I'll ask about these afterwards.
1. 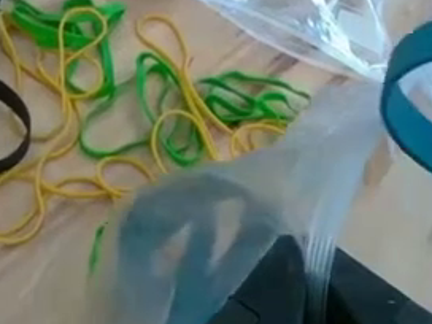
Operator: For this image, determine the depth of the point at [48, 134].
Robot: ~273 millimeters
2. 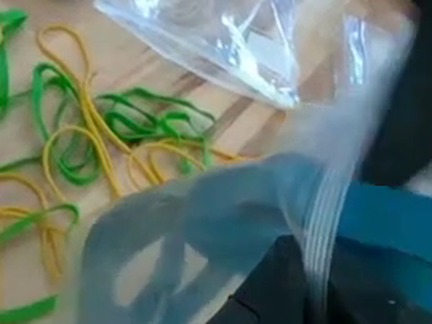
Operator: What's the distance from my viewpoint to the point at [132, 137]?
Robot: ~310 millimeters
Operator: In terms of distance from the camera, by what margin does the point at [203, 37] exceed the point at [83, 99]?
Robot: ~73 millimeters
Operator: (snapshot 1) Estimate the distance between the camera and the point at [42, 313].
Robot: ~230 millimeters
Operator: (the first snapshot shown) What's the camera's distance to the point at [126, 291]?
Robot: ~244 millimeters
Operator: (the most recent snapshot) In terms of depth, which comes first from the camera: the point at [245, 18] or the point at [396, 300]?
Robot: the point at [396, 300]
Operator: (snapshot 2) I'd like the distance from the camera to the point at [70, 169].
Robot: ~283 millimeters
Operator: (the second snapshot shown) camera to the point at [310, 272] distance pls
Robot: ~85 millimeters
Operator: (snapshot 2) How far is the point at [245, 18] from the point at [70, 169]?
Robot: ~197 millimeters
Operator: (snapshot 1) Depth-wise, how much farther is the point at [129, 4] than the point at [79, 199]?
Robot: ~77 millimeters
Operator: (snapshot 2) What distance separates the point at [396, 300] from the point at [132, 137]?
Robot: ~252 millimeters
